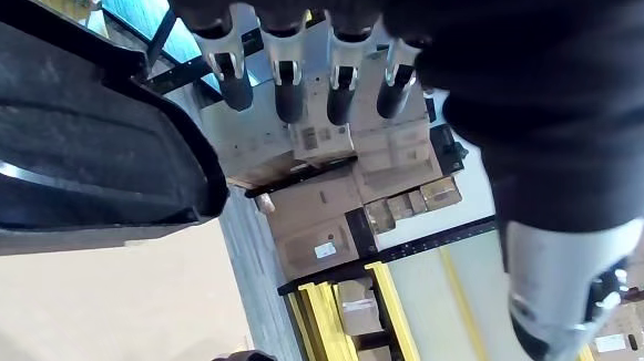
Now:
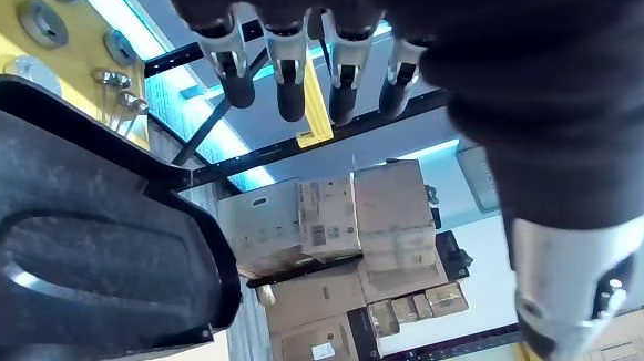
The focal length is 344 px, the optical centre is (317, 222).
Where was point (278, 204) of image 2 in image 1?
[264, 108]
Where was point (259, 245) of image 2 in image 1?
[251, 153]
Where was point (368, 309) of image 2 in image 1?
[365, 209]
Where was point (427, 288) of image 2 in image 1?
[421, 184]
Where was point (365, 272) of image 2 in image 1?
[360, 174]
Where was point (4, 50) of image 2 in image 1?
out of view
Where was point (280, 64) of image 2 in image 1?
on the gripper
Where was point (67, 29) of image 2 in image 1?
out of view
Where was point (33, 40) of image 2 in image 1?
out of view
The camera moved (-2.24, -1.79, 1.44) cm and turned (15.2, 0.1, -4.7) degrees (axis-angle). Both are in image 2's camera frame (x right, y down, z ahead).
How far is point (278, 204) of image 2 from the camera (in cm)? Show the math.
Match in image 1: (264, 108)
Lens distortion: small
With the camera's turn undone = (264, 108) rotated by (-15.2, -0.1, 4.7) degrees = (271, 199)
Disparity in x = 271 - 278 = -7 px, too small to triangulate
Estimated depth ≈ 142.7 cm
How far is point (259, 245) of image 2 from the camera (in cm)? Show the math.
Match in image 1: (251, 153)
Lens distortion: small
With the camera's turn undone = (251, 153) rotated by (-15.2, -0.1, 4.7) degrees = (254, 240)
Disparity in x = 254 - 259 = -5 px, too small to triangulate
Estimated depth ≈ 138.7 cm
